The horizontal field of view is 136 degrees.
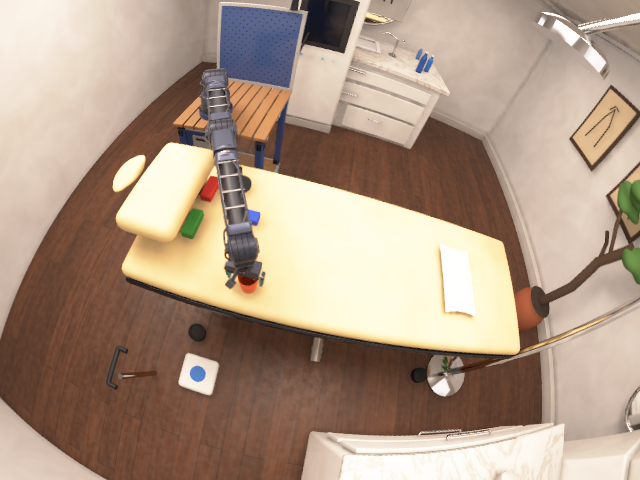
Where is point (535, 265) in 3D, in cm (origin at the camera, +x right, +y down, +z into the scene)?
(243.8, 28.8, 236.9)

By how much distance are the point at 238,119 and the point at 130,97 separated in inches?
80.25

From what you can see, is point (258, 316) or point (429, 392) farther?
point (429, 392)

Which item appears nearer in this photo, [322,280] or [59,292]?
[322,280]

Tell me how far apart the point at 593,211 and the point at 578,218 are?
0.685ft

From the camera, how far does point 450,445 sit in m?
0.82

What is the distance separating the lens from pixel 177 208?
87.6 centimetres

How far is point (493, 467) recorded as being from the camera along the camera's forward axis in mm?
724

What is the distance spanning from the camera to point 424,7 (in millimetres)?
2402

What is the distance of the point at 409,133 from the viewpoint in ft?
9.21

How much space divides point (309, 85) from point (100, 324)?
8.887 feet

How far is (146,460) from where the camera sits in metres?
0.99

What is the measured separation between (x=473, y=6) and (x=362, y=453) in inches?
176.82

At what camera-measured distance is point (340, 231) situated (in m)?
1.19

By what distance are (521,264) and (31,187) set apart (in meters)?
4.81

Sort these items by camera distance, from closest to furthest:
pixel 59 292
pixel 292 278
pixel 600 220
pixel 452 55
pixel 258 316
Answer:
pixel 258 316
pixel 292 278
pixel 59 292
pixel 600 220
pixel 452 55

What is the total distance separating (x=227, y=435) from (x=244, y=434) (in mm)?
102

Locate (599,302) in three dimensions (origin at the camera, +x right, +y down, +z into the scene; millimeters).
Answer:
(2508, 561, 1440)

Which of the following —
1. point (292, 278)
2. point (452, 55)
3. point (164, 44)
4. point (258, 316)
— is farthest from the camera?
point (452, 55)

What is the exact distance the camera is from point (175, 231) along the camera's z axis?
0.86m

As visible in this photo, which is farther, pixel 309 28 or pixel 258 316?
pixel 309 28

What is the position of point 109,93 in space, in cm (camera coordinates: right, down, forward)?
(-209.4, -145.7, 182.7)

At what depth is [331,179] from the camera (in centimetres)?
244.7
